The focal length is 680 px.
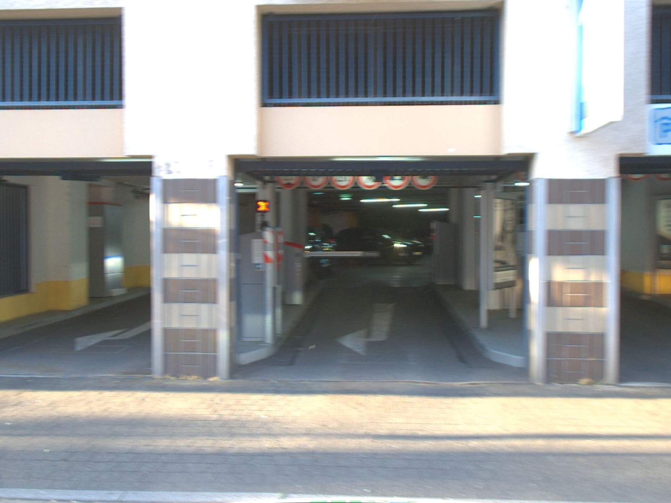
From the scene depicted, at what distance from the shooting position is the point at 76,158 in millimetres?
7327

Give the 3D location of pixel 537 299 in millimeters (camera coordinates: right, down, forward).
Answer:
(2112, 483, 7113)

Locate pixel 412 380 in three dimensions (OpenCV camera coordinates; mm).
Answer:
(796, 1283, 7062)

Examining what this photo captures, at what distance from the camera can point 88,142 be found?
7.33 meters

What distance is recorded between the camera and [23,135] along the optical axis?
737 centimetres

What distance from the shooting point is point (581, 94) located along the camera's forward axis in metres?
6.70

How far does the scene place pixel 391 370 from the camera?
7.61 meters

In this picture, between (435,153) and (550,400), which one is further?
(435,153)

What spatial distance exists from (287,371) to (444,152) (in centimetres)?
288

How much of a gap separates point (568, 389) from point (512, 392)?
0.57 m

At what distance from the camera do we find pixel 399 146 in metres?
7.12

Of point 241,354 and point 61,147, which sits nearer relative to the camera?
point 61,147

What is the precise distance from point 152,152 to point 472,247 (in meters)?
8.95

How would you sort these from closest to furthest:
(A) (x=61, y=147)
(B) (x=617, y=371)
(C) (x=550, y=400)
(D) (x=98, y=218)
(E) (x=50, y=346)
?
(C) (x=550, y=400) < (B) (x=617, y=371) < (A) (x=61, y=147) < (E) (x=50, y=346) < (D) (x=98, y=218)

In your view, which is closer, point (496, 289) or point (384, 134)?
point (384, 134)

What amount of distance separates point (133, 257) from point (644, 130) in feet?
40.5

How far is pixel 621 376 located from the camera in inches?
271

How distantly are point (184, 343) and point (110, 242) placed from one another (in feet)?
25.8

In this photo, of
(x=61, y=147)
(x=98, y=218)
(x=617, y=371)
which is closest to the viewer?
(x=617, y=371)

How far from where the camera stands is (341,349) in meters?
8.93

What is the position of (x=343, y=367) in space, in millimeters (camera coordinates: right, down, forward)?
(93, 1278, 7800)

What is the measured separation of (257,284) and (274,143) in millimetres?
2189

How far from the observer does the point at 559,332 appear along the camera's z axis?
6925 mm
